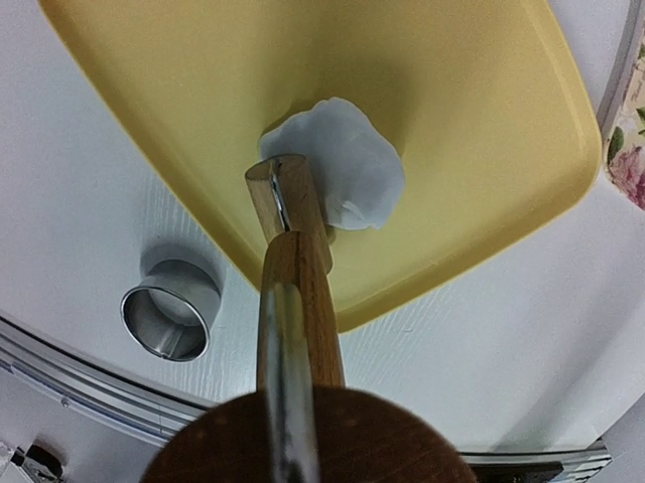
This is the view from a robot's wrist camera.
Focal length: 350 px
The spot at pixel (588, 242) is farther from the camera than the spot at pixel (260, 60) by 0.032 metres.
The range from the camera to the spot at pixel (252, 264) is 0.205 metres.
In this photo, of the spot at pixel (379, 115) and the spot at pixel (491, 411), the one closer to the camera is the spot at pixel (379, 115).
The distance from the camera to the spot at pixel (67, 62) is 0.155 metres.
